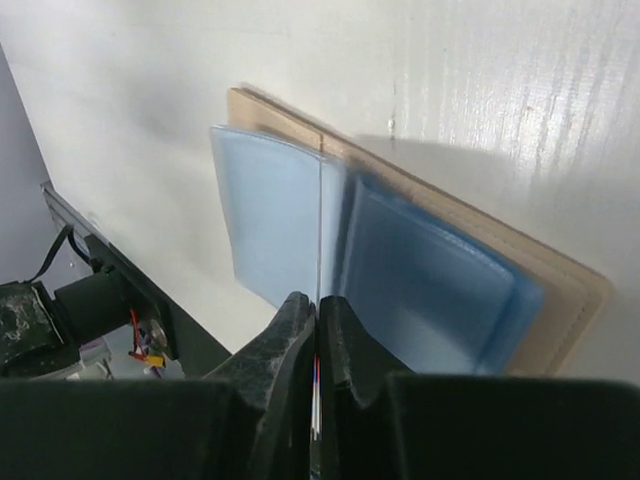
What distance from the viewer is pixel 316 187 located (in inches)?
6.60

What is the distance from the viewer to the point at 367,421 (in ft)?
0.135

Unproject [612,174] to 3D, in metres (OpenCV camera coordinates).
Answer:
(0.065, -0.015, 0.099)

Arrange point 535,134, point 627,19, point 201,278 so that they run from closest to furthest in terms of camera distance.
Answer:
point 627,19 → point 535,134 → point 201,278

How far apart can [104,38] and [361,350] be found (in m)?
0.286

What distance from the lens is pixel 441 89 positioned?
0.124m

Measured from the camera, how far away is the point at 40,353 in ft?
1.299

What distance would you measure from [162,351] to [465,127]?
415 millimetres

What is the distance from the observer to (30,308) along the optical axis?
0.405m

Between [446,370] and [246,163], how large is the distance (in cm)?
10.9

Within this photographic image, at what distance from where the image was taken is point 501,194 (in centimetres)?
12.2

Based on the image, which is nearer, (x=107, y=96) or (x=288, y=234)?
(x=288, y=234)

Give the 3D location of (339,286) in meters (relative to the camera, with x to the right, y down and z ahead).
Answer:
(0.008, 0.019, 0.180)

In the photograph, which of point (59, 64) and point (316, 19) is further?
point (59, 64)

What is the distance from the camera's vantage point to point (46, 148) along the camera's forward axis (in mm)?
549

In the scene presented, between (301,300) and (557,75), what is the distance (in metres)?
0.084

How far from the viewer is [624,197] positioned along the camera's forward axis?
0.099 meters

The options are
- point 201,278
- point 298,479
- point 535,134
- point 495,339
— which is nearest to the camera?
point 298,479

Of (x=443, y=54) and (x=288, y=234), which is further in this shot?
(x=288, y=234)

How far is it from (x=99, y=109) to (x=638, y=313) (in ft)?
1.178

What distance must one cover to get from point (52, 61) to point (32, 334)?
9.36 inches

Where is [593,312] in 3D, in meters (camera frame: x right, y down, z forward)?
(0.070, 0.018, 0.113)

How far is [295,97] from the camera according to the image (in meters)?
0.171
